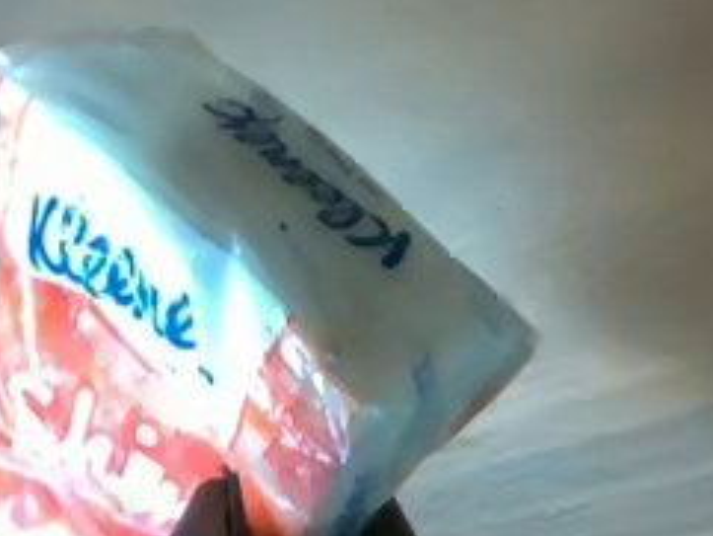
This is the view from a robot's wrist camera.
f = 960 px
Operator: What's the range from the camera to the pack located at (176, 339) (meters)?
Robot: 0.091 meters
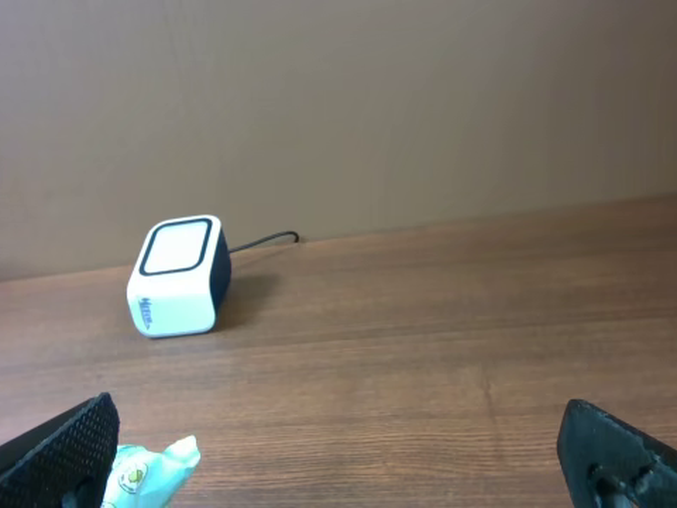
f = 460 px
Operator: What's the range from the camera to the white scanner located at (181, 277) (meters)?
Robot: 0.460 meters
